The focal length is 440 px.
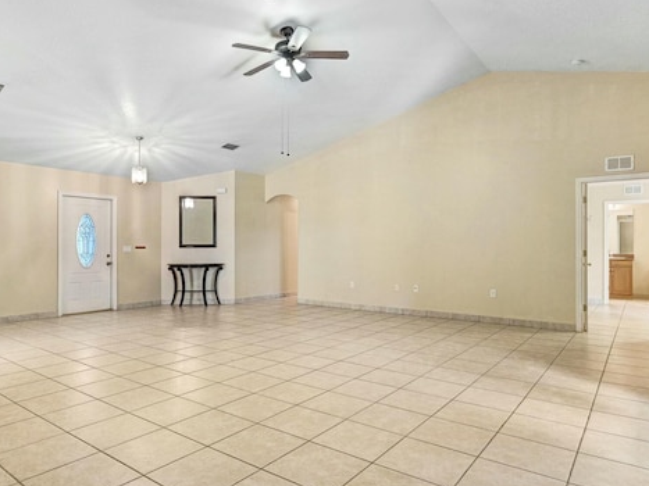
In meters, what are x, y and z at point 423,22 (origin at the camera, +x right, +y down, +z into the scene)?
(1.11, -2.51, 5.22)

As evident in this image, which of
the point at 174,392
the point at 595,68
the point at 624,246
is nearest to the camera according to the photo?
the point at 174,392

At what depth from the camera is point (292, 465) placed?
7.81 ft

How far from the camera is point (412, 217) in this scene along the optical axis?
7.70m

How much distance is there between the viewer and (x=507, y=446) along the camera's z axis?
2686mm

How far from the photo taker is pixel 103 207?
8.08m

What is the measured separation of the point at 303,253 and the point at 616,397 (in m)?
6.33

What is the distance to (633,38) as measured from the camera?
15.9ft

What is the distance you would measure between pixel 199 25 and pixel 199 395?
356 cm

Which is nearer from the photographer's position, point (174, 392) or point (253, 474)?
point (253, 474)

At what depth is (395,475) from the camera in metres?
2.31

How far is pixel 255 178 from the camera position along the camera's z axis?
956cm

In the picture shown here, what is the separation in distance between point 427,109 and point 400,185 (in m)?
1.31

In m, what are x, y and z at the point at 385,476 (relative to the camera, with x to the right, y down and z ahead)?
(0.31, 1.22, 2.29)

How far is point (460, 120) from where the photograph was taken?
285 inches

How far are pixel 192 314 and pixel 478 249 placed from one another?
4.97 m

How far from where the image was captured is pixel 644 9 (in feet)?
13.7

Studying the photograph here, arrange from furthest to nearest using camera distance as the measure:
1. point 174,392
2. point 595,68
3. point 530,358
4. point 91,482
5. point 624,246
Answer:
1. point 624,246
2. point 595,68
3. point 530,358
4. point 174,392
5. point 91,482

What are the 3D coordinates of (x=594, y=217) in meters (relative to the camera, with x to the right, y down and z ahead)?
(5.40, -0.51, 9.31)

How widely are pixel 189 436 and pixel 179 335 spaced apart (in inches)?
134

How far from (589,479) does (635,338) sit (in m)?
4.47

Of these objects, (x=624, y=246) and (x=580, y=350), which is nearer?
(x=580, y=350)

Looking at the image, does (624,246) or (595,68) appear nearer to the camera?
(595,68)
